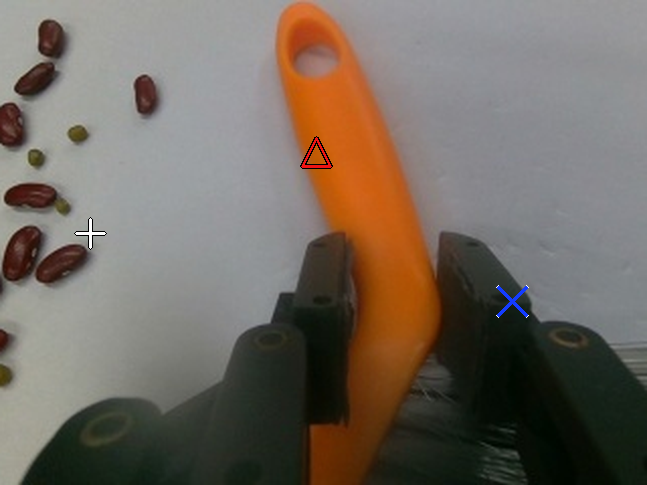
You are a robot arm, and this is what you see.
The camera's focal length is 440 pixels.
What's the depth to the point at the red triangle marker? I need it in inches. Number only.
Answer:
4.0
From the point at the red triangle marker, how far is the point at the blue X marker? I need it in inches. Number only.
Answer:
2.2
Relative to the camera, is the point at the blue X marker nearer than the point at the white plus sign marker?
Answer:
yes
